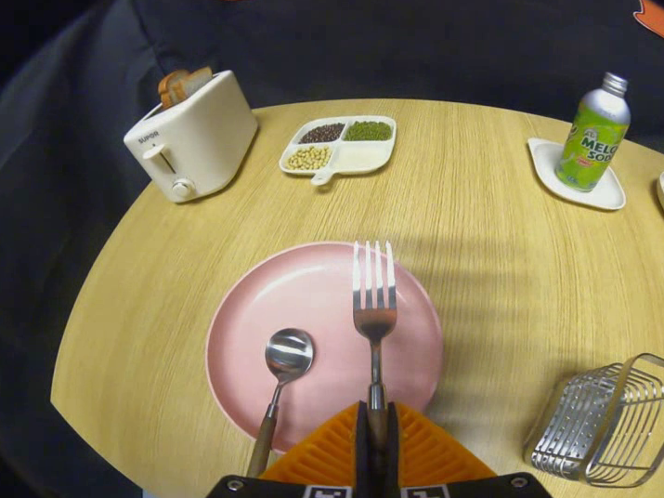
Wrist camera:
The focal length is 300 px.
### Give a pixel on the table, and its distance along the optical axis in inches.
(501,242), 11 inches

### Could you work out the distance between pixel (240,489) and pixel (337,240)? Report lengths in inches.
12 inches

### How far is pixel (191,419) from me, looking through this camera? Report lengths in inches.
10 inches

### How far back from the lens is the plate at pixel (296,294)? Report lengths in inches.
11 inches

